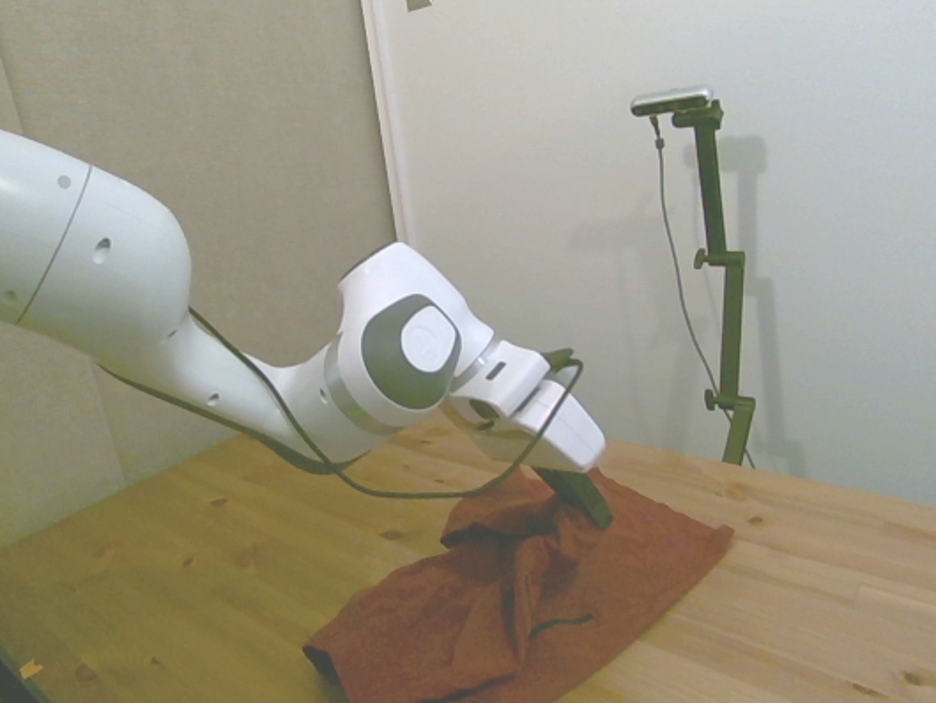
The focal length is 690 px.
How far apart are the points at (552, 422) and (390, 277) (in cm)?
18.3
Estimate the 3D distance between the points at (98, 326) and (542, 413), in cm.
33.8
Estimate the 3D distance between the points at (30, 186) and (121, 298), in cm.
7.7
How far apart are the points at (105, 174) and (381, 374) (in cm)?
22.9
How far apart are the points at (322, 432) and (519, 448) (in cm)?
19.5
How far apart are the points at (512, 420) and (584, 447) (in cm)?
6.4
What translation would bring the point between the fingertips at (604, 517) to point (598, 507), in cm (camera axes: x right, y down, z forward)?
-0.8, -1.4, -1.3
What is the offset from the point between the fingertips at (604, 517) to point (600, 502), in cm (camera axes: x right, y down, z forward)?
-0.6, -1.9, -1.2
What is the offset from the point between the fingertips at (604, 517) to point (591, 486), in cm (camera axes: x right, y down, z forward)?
-1.6, -3.6, -1.7
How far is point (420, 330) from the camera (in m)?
0.552
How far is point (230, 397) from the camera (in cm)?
55.2
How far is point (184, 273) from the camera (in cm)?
45.4
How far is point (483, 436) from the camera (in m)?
0.711
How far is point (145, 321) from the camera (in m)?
0.432
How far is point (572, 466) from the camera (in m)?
0.587
